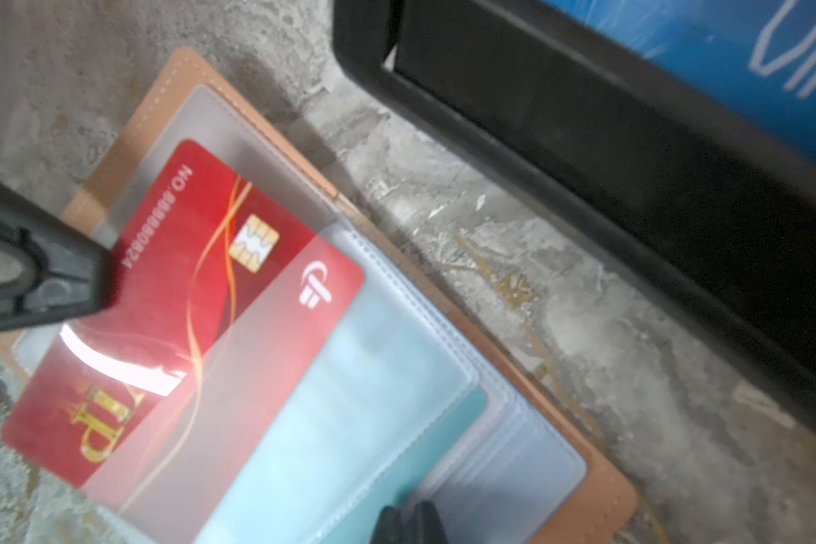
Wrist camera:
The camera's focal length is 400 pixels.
true length of the reddish credit card (centimeters): 8.6
width across the reddish credit card (centimeters): 4.8
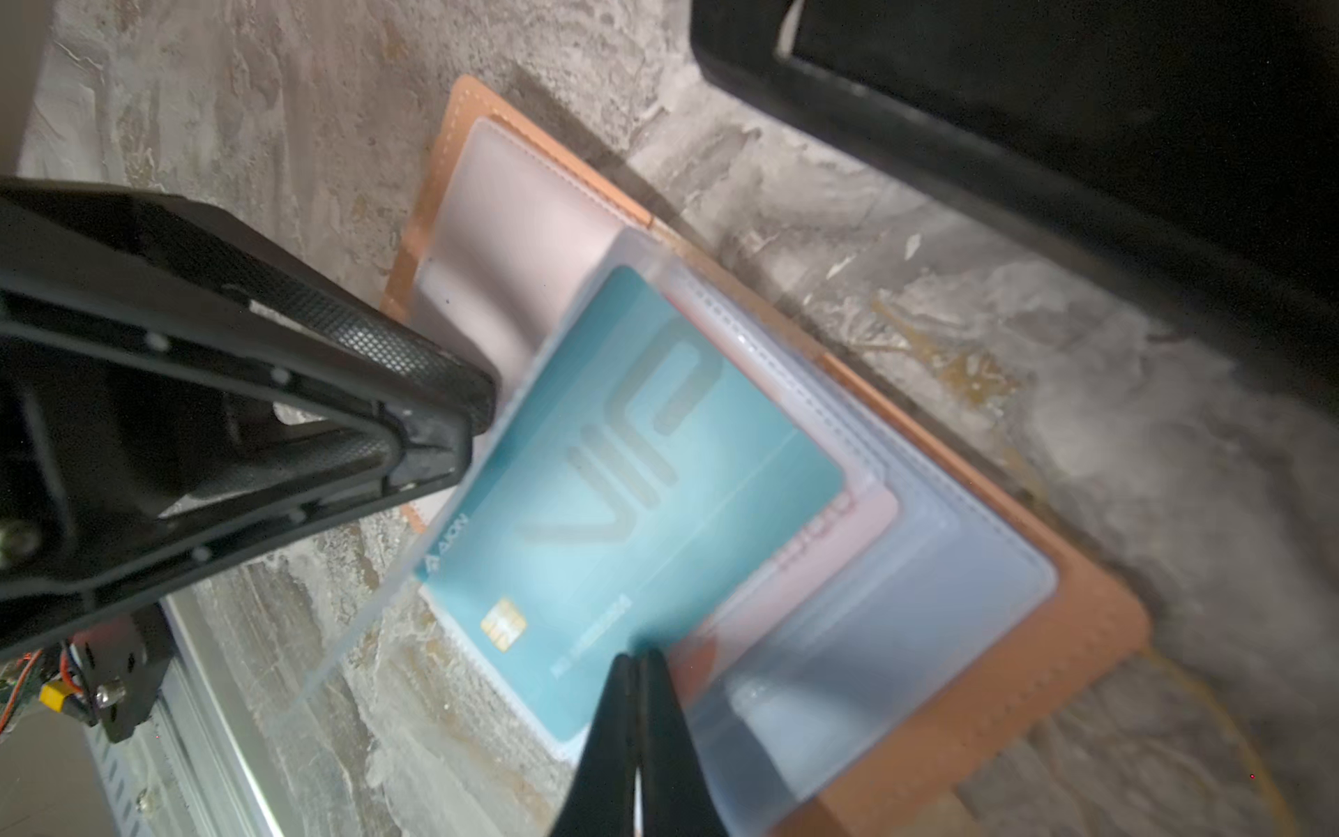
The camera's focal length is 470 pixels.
true length of the teal VIP card (centimeters): 8.2
width across the teal VIP card (centimeters): 5.6
